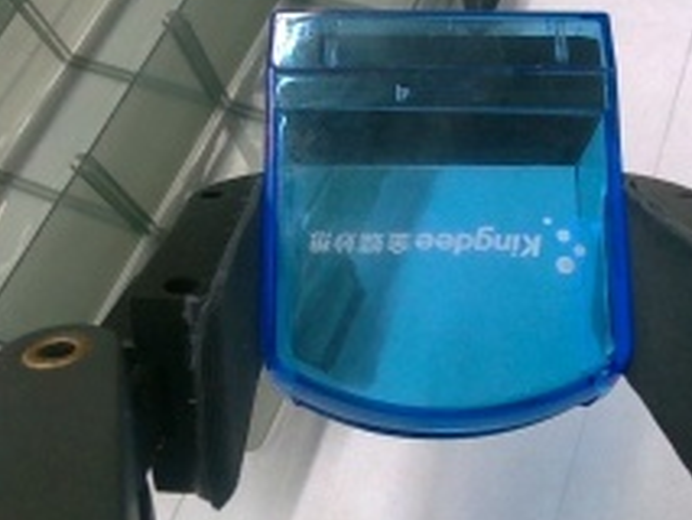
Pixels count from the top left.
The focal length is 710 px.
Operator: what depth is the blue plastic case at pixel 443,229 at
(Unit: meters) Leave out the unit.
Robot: 0.101
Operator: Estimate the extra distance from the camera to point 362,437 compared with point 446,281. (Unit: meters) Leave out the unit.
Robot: 0.086
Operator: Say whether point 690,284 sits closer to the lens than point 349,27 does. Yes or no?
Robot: yes
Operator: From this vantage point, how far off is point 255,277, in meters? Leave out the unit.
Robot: 0.098
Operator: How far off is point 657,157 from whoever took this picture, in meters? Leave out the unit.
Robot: 0.202
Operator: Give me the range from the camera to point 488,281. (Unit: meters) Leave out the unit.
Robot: 0.098
